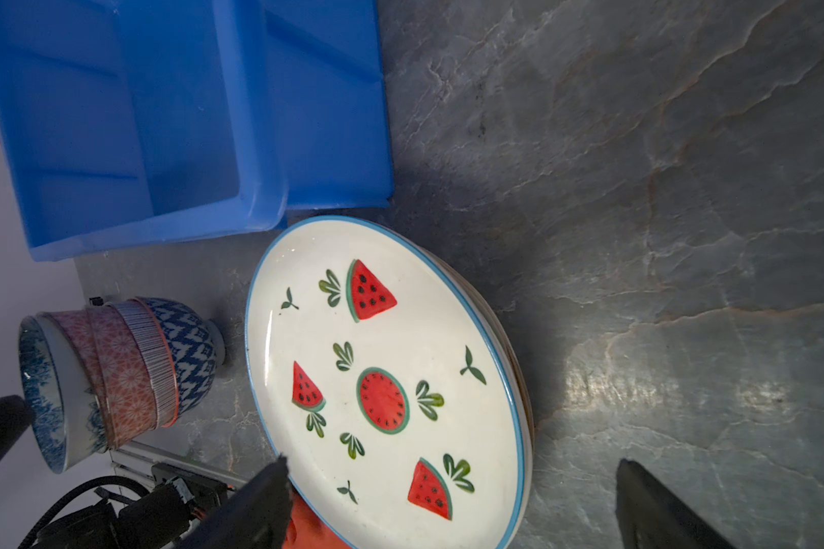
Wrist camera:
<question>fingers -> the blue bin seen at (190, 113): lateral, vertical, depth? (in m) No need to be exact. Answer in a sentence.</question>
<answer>Travel 0.23 m left, 0.08 m up and 0.28 m forward.</answer>
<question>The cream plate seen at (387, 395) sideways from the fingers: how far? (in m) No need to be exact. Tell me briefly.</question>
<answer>Should be 0.04 m left.</answer>
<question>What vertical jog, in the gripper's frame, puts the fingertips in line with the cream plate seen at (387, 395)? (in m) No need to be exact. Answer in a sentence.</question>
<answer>For the arm to point straight at the cream plate seen at (387, 395), its up/down shift in the gripper's frame is 0.06 m down.</answer>
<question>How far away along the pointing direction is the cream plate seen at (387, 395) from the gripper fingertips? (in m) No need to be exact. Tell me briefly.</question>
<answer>Estimated 0.09 m.</answer>
